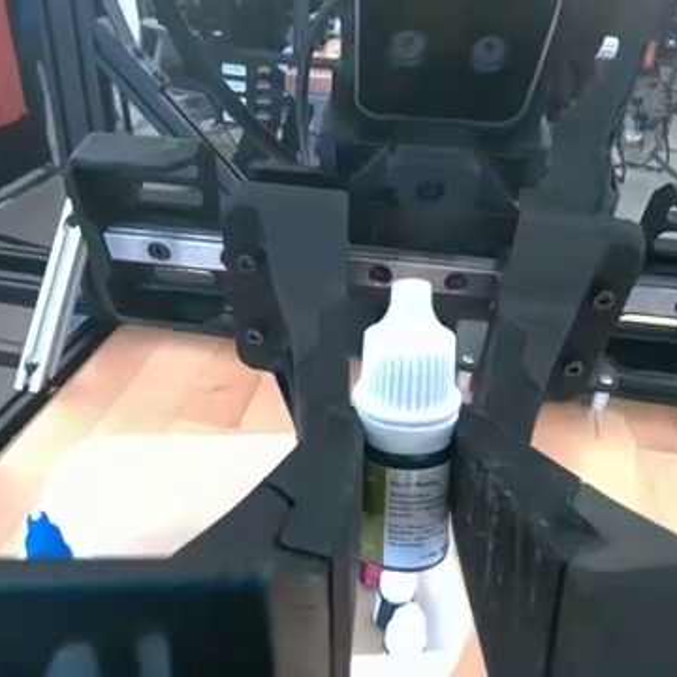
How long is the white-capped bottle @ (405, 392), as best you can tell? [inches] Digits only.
1.9
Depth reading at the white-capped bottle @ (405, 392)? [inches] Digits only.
3.6
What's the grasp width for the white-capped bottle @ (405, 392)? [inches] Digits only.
0.5
